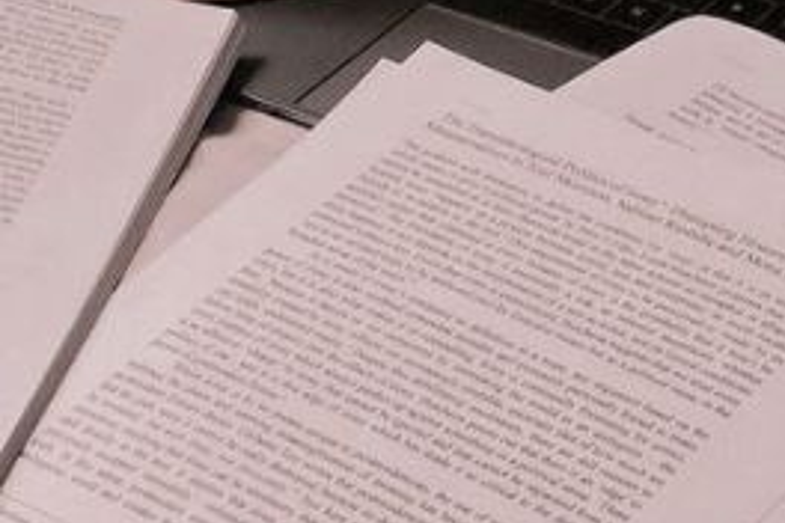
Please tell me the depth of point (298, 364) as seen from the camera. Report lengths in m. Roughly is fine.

around 1.03 m

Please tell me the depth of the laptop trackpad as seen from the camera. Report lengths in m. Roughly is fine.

around 1.19 m

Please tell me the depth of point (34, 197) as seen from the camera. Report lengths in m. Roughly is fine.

around 1.10 m

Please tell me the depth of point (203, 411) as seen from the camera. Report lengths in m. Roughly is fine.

around 1.02 m

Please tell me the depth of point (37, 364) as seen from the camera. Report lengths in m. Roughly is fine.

around 1.03 m

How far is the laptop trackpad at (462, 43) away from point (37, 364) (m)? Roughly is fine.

around 0.22 m

